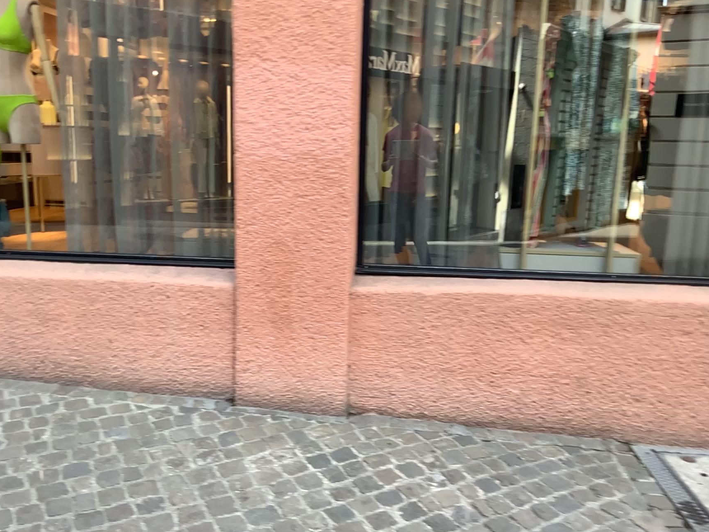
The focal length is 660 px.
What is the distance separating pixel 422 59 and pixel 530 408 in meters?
1.67

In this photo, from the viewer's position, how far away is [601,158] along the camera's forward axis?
11.0ft

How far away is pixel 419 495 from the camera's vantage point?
92.4 inches

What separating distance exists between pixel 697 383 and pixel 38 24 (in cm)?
352

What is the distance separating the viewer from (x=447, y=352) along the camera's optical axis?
2.89 meters

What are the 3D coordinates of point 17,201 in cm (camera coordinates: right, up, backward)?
(-201, 39, -387)

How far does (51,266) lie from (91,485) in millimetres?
1185

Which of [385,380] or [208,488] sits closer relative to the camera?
[208,488]

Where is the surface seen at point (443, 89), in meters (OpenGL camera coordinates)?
(0.42, 0.83, -3.12)

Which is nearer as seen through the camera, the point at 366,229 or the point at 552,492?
the point at 552,492

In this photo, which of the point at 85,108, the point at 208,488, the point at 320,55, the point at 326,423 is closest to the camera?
the point at 208,488

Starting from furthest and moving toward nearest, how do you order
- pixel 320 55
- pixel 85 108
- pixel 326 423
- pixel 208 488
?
pixel 85 108 → pixel 326 423 → pixel 320 55 → pixel 208 488

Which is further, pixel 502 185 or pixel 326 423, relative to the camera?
pixel 502 185

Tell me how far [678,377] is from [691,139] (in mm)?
1104

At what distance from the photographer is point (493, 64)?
3121 millimetres

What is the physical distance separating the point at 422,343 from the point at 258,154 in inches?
42.3

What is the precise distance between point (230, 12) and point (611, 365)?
2361mm

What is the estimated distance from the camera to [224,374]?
297cm

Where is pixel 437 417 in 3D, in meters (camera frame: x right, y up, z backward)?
(0.37, -0.67, -2.92)

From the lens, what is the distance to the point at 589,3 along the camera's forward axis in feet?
10.7

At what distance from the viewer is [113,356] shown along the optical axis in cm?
298

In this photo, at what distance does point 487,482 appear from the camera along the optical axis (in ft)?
8.05

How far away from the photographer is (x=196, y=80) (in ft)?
10.4
